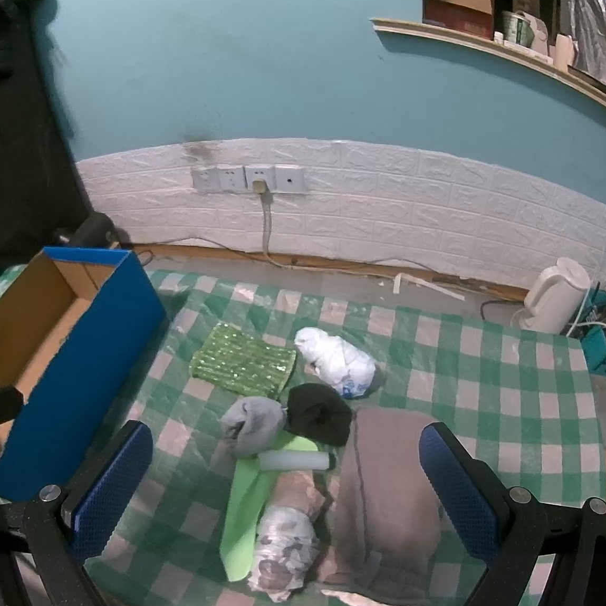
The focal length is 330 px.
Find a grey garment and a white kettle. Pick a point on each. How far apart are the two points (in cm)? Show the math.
Grey garment: pixel (251, 422), depth ~ 27.4 cm
White kettle: pixel (552, 300), depth ~ 64.0 cm
Difference in the image plane ~ 75.0 cm
Depth difference = 64.0 - 27.4 = 36.6 cm
Distance = sqrt(difference in the image plane**2 + depth difference**2) = sqrt(75.0**2 + 36.6**2) = 83.5 cm
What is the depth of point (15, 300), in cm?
36.1
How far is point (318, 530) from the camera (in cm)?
25.7
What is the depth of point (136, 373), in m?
0.36
